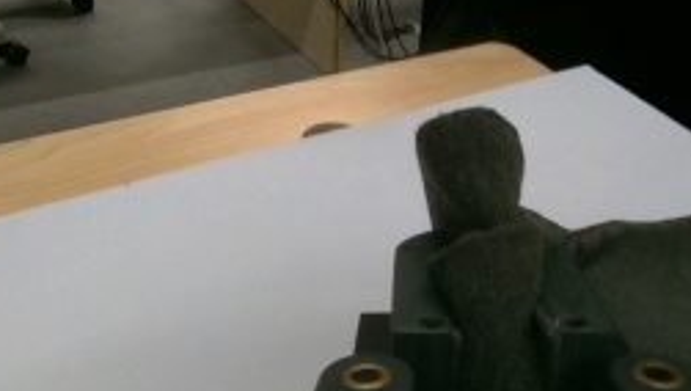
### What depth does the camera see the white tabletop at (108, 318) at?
Roughly 0.275 m from the viewpoint.

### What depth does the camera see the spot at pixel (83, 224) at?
Roughly 0.321 m from the viewpoint.

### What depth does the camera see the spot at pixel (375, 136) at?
Roughly 0.408 m from the viewpoint.

